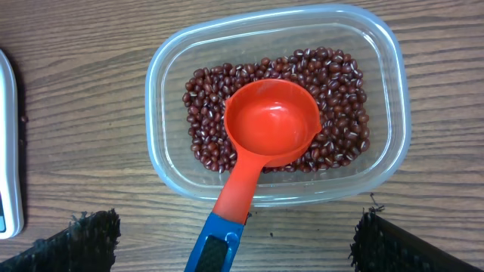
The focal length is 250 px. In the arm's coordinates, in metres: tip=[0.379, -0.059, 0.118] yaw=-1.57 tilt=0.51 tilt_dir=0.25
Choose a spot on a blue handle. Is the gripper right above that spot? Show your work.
Blue handle: at (221, 234)
Going straight down, the gripper lands at: (250, 202)
Offset right in the picture ≈ -0.015 m
Offset up in the picture ≈ -0.017 m
Picture right, in the arm's axes = (cos(yaw), sin(yaw)) = (cos(-1.57), sin(-1.57)) = (0.001, -1.000)
Picture up, in the arm's axes = (-sin(yaw), cos(yaw)) = (1.000, 0.001)
Move = offset right * picture right + offset up * picture up = -0.015 * (0.001, -1.000) + (-0.017) * (1.000, 0.001) = (-0.017, 0.015) m
Goal = tip + move = (0.379, -0.059) + (-0.017, 0.015) = (0.362, -0.044) m
Length of the move = sqrt((-0.017)^2 + 0.015^2) = 0.023 m
Lined up (within 0.02 m)? 0.023 >= 0.02, so no
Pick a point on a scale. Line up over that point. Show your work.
Scale: at (10, 201)
Going straight down, the gripper lands at: (250, 202)
Offset right in the picture ≈ -0.243 m
Offset up in the picture ≈ -0.023 m
Picture right, in the arm's axes = (cos(yaw), sin(yaw)) = (cos(-1.57), sin(-1.57)) = (0.001, -1.000)
Picture up, in the arm's axes = (-sin(yaw), cos(yaw)) = (1.000, 0.001)
Move = offset right * picture right + offset up * picture up = -0.243 * (0.001, -1.000) + (-0.023) * (1.000, 0.001) = (-0.023, 0.243) m
Goal = tip + move = (0.379, -0.059) + (-0.023, 0.243) = (0.356, 0.184) m
Length of the move = sqrt((-0.023)^2 + 0.243^2) = 0.244 m
Lined up before the move (within 0.02 m)? 0.244 >= 0.02, so no
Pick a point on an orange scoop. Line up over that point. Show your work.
Orange scoop: at (271, 117)
Going straight down, the gripper lands at: (250, 202)
Offset right in the picture ≈ 0.011 m
Offset up in the picture ≈ 0.054 m
Picture right, in the arm's axes = (cos(yaw), sin(yaw)) = (cos(-1.57), sin(-1.57)) = (0.001, -1.000)
Picture up, in the arm's axes = (-sin(yaw), cos(yaw)) = (1.000, 0.001)
Move = offset right * picture right + offset up * picture up = 0.011 * (0.001, -1.000) + 0.054 * (1.000, 0.001) = (0.054, -0.011) m
Goal = tip + move = (0.379, -0.059) + (0.054, -0.011) = (0.433, -0.070) m
Length of the move = sqrt(0.054^2 + (-0.011)^2) = 0.055 m
Lined up before the move (within 0.02 m)? 0.055 >= 0.02, so no
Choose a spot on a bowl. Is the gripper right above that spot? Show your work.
Bowl: at (237, 38)
Going straight down, the gripper lands at: (250, 202)
Offset right in the picture ≈ -0.010 m
Offset up in the picture ≈ 0.104 m
Picture right, in the arm's axes = (cos(yaw), sin(yaw)) = (cos(-1.57), sin(-1.57)) = (0.001, -1.000)
Picture up, in the arm's axes = (-sin(yaw), cos(yaw)) = (1.000, 0.001)
Move = offset right * picture right + offset up * picture up = -0.010 * (0.001, -1.000) + 0.104 * (1.000, 0.001) = (0.104, 0.010) m
Goal = tip + move = (0.379, -0.059) + (0.104, 0.010) = (0.483, -0.049) m
Length of the move = sqrt(0.104^2 + 0.010^2) = 0.104 m
Lined up (within 0.02 m)? 0.104 >= 0.02, so no
